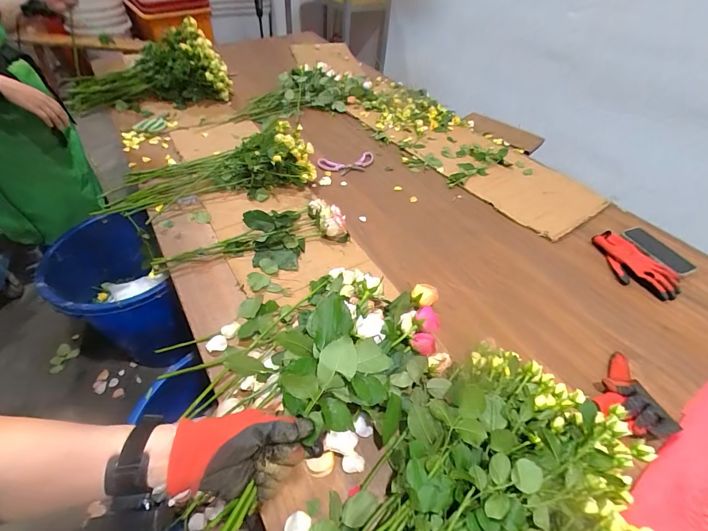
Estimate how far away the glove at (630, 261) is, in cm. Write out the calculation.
Edges: (591, 238), (677, 295)
Actual size across the line of sight ~ 25.1 cm
Size in the image = sqrt((677 - 591)**2 + (295 - 238)**2) = 103 px
Focal length ~ 340 px
Distance from the camera = focal length * actual size / size in the image = 340 * 25.1 / 103 = 82.9 cm
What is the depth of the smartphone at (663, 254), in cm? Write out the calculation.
Edges: (627, 230), (691, 272)
Actual size across the line of sight ~ 19.5 cm
Size in the image = sqrt((691 - 627)**2 + (272 - 230)**2) = 77 px
Distance from the camera = focal length * actual size / size in the image = 340 * 19.5 / 77 = 86.1 cm
